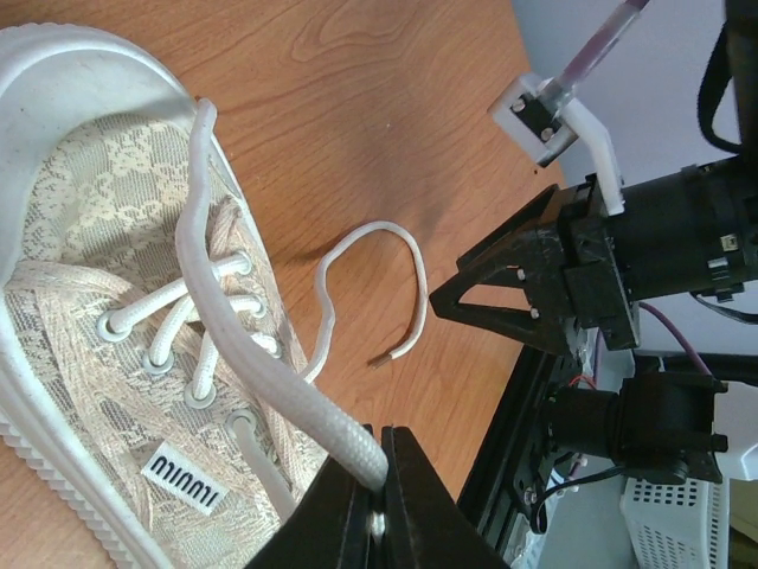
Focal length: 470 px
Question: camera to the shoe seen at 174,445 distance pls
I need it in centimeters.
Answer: The camera is 13.5 centimeters from the shoe seen at 174,445.

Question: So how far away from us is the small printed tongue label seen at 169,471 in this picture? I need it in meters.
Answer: That's 0.134 meters.

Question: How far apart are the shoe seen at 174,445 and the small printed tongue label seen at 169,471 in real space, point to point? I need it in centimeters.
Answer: Roughly 0.7 centimeters in a straight line.

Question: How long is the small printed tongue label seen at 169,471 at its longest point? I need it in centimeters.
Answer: Around 2.5 centimeters long.

